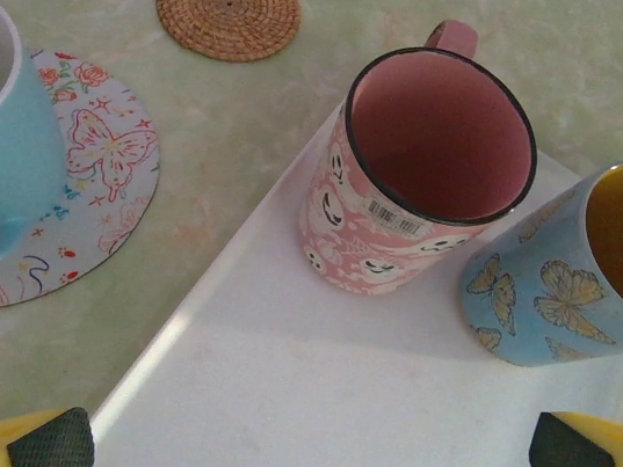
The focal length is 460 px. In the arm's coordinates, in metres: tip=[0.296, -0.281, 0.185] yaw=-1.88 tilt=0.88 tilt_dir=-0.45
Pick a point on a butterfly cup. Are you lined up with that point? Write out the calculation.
Butterfly cup: at (535, 304)
Going straight down, the gripper lands at: (257, 422)
Offset right in the picture ≈ 0.134 m
Offset up in the picture ≈ 0.058 m
Picture right, in the arm's axes = (cos(yaw), sin(yaw)) = (cos(-1.88), sin(-1.88)) = (-0.304, -0.953)
Picture up, in the arm's axes = (-sin(yaw), cos(yaw)) = (0.953, -0.304)
Move = offset right × picture right + offset up × picture up = 0.134 × (-0.304, -0.953) + 0.058 × (0.953, -0.304) = (0.015, -0.145) m
Goal = tip + move = (0.296, -0.281) + (0.015, -0.145) = (0.311, -0.426) m
Distance to move = √(0.015² + (-0.145)²) = 0.146 m
Lined up (within 0.02 m)? 0.146 ≥ 0.02, so no
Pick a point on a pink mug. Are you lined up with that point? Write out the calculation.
Pink mug: at (397, 204)
Going straight down, the gripper lands at: (257, 422)
Offset right in the picture ≈ 0.042 m
Offset up in the picture ≈ 0.079 m
Picture right, in the arm's axes = (cos(yaw), sin(yaw)) = (cos(-1.88), sin(-1.88)) = (-0.304, -0.953)
Picture up, in the arm's axes = (-sin(yaw), cos(yaw)) = (0.953, -0.304)
Move = offset right × picture right + offset up × picture up = 0.042 × (-0.304, -0.953) + 0.079 × (0.953, -0.304) = (0.063, -0.064) m
Goal = tip + move = (0.296, -0.281) + (0.063, -0.064) = (0.359, -0.345) m
Distance to move = √(0.063² + (-0.064)²) = 0.090 m
Lined up (within 0.02 m)? 0.090 ≥ 0.02, so no
